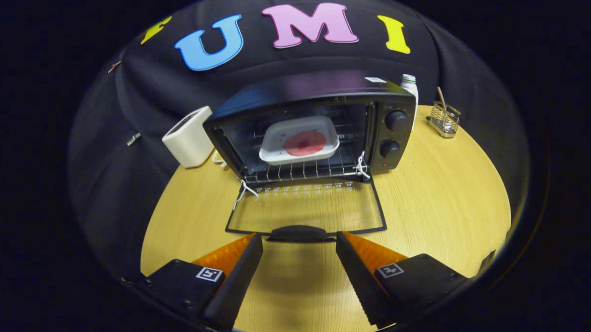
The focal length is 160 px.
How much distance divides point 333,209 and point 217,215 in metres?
0.256

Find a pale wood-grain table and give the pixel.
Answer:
(440,204)

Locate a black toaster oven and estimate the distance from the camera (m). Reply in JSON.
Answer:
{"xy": [314, 87], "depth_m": 0.219}

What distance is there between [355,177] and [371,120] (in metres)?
0.144

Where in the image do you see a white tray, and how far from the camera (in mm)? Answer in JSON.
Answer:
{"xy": [299, 141], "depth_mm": 306}

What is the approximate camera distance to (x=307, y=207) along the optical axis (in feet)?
0.956

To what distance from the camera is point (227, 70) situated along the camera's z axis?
52.1 centimetres

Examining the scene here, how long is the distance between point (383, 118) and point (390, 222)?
7.93 inches

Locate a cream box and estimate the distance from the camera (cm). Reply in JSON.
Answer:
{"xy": [188, 136], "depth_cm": 40.3}

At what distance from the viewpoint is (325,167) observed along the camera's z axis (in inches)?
11.41

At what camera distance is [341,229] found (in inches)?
9.60

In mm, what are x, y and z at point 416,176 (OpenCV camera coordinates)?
(267, 24, 276)

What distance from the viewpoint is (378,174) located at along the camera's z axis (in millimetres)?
312

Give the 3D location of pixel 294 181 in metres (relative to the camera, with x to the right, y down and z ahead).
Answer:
(-0.002, 0.039, 0.343)

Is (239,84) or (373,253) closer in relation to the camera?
(373,253)

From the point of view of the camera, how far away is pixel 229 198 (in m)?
0.348

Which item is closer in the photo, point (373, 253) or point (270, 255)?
point (373, 253)

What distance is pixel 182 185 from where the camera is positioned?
43.4 cm

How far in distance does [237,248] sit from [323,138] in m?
0.250

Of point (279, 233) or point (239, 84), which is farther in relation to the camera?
point (239, 84)

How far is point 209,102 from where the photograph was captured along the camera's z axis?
2.046ft
